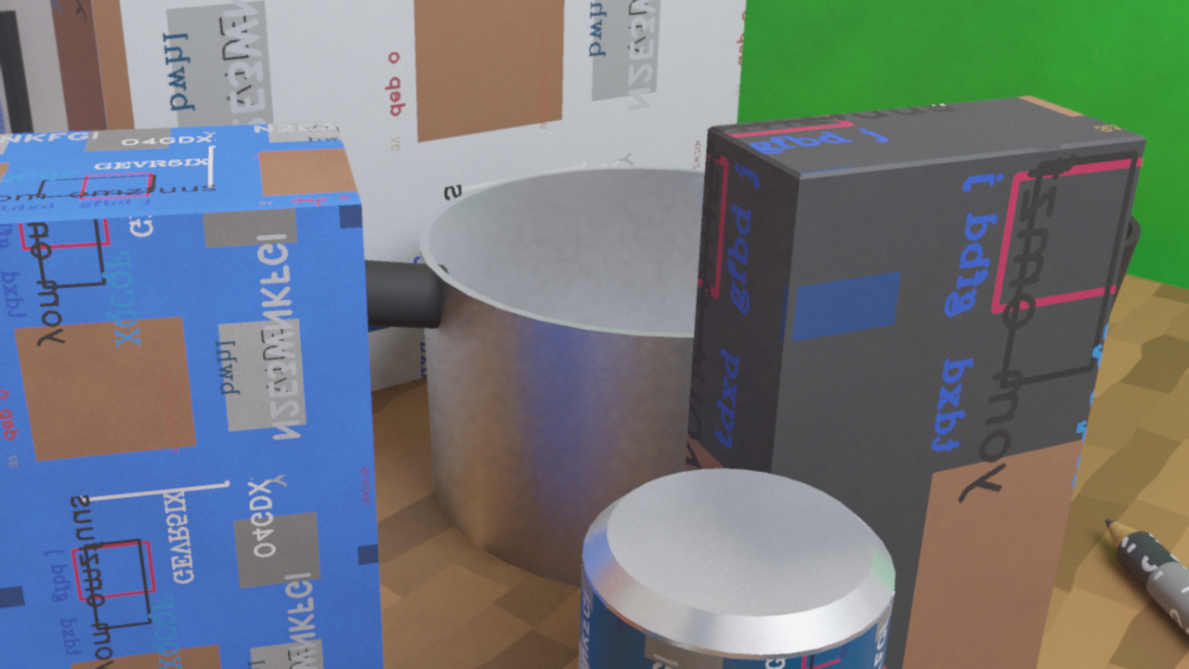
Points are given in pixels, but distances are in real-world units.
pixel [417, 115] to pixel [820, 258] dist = 12 inches
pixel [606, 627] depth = 8 inches
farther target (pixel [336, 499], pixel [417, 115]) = pixel [417, 115]
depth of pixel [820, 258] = 10 inches
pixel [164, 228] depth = 11 inches
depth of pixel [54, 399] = 11 inches
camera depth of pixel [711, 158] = 11 inches
